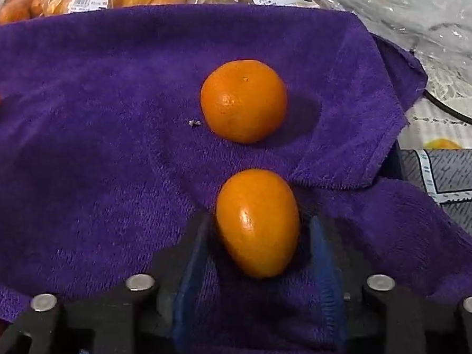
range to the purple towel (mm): 150
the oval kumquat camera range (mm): 105
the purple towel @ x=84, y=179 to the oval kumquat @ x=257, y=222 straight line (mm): 100
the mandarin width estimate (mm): 42
